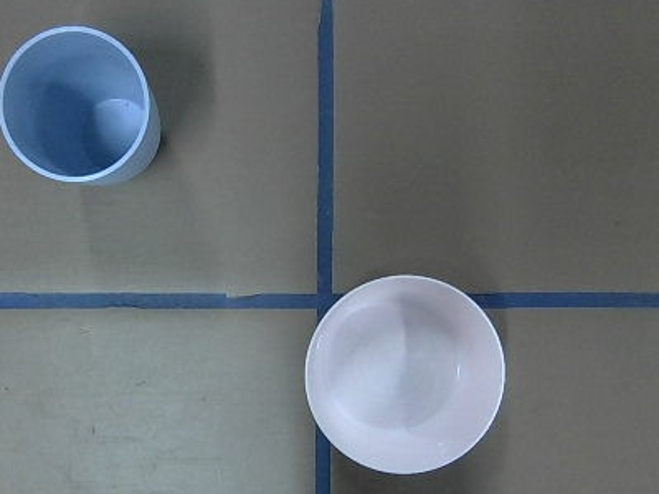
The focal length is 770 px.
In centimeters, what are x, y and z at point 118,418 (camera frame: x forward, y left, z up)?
(49.0, 13.9, -11.3)

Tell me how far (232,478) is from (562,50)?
1.148ft

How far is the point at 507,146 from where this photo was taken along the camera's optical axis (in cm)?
51.0

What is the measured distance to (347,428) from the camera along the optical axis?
1.581 feet

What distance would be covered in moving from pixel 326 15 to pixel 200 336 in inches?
8.72

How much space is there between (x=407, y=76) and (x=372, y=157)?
56mm

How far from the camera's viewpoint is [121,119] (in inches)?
19.37

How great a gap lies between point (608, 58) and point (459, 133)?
0.345 ft

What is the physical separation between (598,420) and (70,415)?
0.348m

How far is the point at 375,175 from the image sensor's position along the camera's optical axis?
50.4 cm

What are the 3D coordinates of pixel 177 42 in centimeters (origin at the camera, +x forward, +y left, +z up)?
(49.6, 9.8, 13.1)

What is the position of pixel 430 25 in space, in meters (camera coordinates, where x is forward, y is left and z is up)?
(0.507, -0.063, 0.141)

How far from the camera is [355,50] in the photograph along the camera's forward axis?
0.504m

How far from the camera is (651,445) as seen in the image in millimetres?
514

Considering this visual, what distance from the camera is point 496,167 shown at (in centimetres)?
50.9

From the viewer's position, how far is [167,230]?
1.621 ft

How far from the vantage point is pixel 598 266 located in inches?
20.19

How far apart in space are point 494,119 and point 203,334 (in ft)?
0.766
